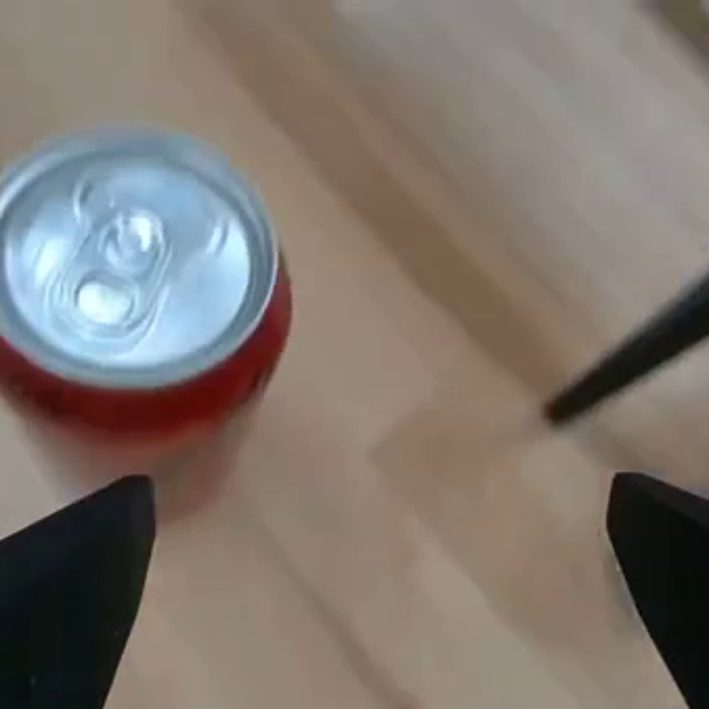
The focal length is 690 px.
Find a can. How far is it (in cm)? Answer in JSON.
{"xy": [129, 303], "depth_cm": 12.4}
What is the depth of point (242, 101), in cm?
29.9
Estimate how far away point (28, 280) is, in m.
0.122
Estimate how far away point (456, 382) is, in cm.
27.1
